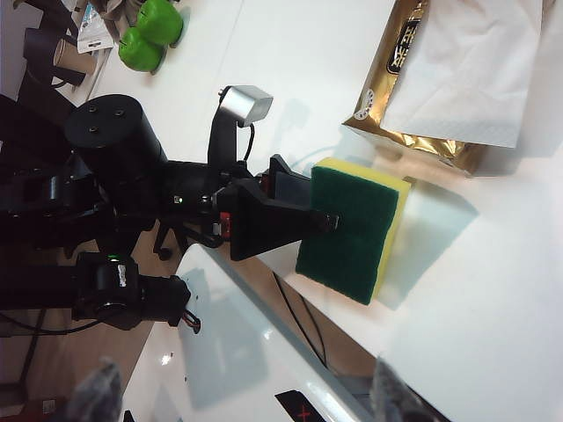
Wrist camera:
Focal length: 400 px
Q1. Which one is deeper in the image, the spot at pixel 121,208 or the spot at pixel 128,118? Format: JSON
A1. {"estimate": "spot at pixel 121,208"}

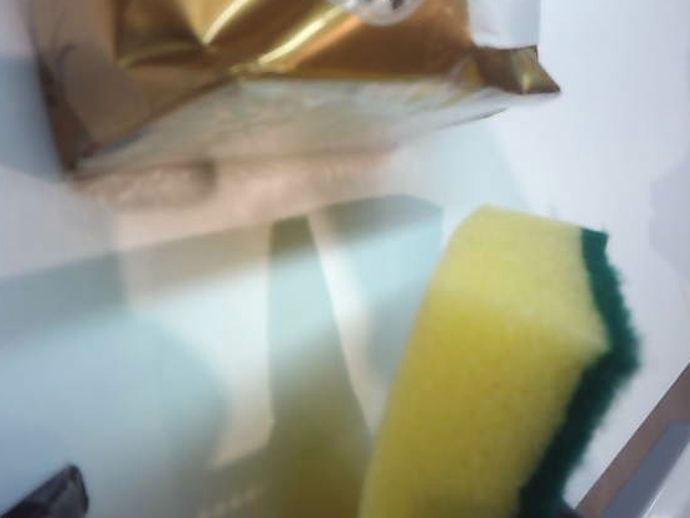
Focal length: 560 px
Q2. Which one is deeper in the image, the spot at pixel 360,360 or the spot at pixel 266,451? Format: JSON
A2. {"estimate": "spot at pixel 360,360"}

